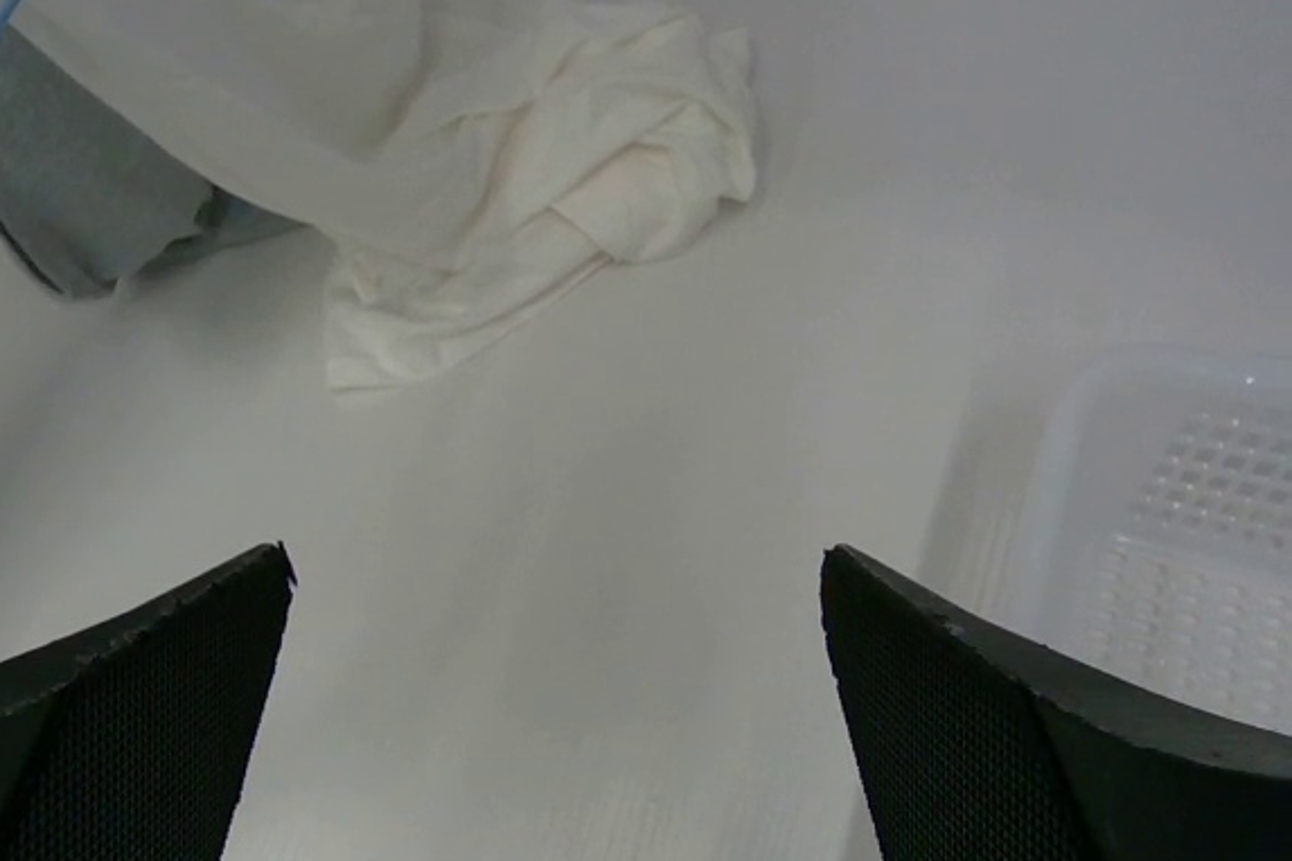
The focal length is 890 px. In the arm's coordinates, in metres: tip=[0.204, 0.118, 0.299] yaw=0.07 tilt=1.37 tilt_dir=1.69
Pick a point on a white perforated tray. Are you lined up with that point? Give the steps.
White perforated tray: at (1153, 539)
Spot straight below the gripper: (691, 783)
Offset right in the image ≈ 0.216 m
Offset up in the image ≈ 0.097 m
Image right, in the arm's axes = (cos(yaw), sin(yaw)) = (cos(0.07), sin(0.07)) = (0.998, 0.070)
Image up, in the arm's axes = (-sin(yaw), cos(yaw)) = (-0.070, 0.998)
Move = offset right · image right + offset up · image up = 0.216 · (0.998, 0.070) + 0.097 · (-0.070, 0.998) = (0.209, 0.112) m
Goal = tip + move = (0.204, 0.118) + (0.209, 0.112) = (0.413, 0.230) m
Length of the move = √(0.209² + 0.112²) = 0.237 m
Lined up (within 0.02 m)? 0.237 ≥ 0.02, so no
